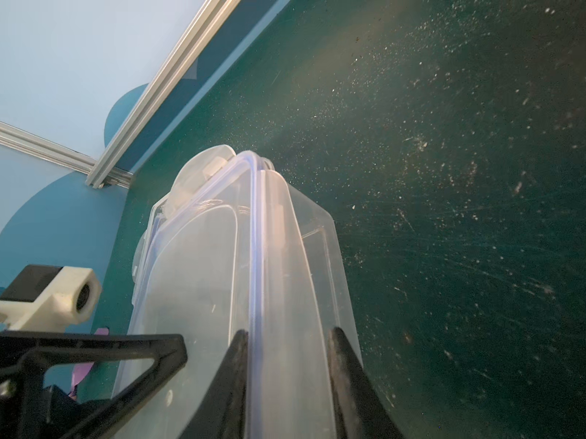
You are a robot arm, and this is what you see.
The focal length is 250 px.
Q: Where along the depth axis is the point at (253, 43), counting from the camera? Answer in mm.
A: Its depth is about 401 mm.
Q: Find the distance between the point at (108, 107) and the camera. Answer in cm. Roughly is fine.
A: I'd estimate 53 cm.
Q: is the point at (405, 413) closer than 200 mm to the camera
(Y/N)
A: Y.
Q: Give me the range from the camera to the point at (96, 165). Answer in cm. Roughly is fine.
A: 59 cm.
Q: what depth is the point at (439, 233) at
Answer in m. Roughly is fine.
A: It's about 0.15 m away.
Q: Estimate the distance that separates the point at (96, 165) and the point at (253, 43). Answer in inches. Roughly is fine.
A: Straight line: 20 in.
